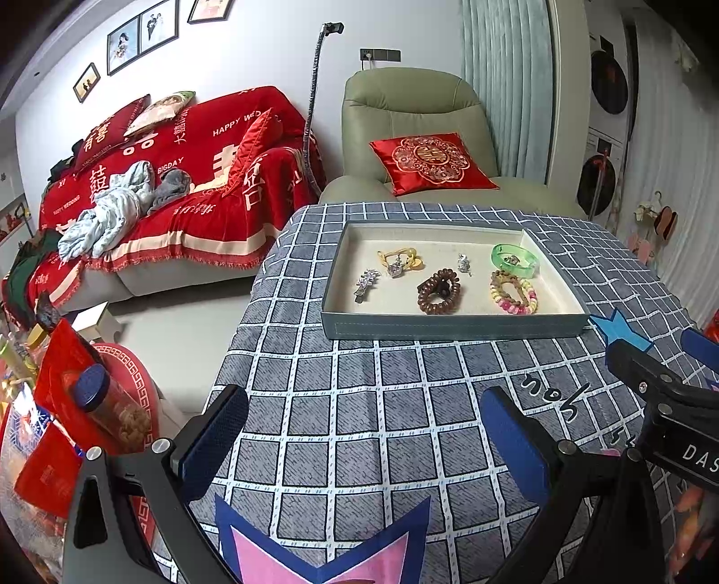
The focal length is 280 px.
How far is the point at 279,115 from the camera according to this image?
1190mm

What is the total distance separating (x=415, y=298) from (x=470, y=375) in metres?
0.11

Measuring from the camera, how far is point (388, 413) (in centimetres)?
20.6

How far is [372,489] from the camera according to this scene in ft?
0.53

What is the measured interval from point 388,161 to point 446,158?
0.765 feet

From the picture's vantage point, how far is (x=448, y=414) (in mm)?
202

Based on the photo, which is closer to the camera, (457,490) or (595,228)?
(457,490)

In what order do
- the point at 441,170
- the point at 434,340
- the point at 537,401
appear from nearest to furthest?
the point at 537,401 < the point at 434,340 < the point at 441,170

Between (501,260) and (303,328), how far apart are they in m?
0.27

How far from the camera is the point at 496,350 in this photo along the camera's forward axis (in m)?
0.25

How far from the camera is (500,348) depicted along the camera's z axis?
0.816ft

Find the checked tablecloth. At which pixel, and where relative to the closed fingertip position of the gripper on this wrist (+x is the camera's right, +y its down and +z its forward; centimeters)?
(359, 404), offset (-0.2, 4.4, 8.4)

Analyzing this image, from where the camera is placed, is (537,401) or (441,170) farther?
(441,170)

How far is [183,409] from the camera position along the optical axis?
2.609 ft

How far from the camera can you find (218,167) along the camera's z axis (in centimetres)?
121.5

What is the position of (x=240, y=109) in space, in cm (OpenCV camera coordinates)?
(-67.0, -108.4, 112.7)

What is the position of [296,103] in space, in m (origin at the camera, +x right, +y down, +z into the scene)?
(-0.398, -1.224, 1.298)

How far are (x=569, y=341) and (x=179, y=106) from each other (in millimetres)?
1951
